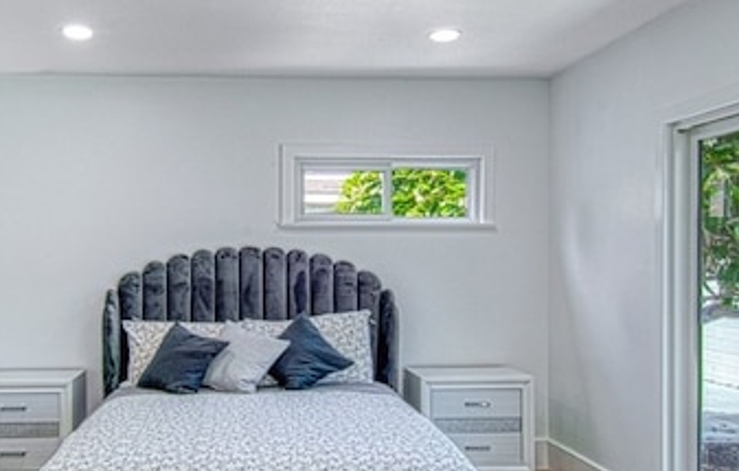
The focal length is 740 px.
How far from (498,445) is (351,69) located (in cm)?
239

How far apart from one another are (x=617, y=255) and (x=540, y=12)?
134 centimetres

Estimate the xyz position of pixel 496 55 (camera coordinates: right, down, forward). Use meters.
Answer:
(0.69, -1.00, 4.42)

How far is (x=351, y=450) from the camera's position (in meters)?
2.66

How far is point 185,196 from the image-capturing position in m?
4.59

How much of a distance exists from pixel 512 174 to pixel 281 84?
1.59 m

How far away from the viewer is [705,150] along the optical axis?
12.0 feet

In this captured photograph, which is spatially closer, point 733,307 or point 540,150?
point 733,307

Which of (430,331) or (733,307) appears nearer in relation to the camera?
(733,307)

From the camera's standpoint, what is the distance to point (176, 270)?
4.41 meters

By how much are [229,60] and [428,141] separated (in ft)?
4.58

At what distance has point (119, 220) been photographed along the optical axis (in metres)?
4.50

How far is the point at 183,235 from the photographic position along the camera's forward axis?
4.57 meters

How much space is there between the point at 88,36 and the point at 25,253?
1498mm

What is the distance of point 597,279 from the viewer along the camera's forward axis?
4.34 meters

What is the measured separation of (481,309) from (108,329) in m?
2.37

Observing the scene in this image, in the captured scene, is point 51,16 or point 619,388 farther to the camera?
point 619,388

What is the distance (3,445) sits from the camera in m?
3.85

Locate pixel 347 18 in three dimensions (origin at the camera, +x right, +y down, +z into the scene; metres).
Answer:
(-0.12, -1.01, 3.60)

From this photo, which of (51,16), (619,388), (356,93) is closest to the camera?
(51,16)

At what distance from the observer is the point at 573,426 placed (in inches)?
180

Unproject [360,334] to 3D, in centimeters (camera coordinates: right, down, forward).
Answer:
(-6, 58, 430)

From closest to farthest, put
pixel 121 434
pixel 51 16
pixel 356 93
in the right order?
pixel 121 434, pixel 51 16, pixel 356 93
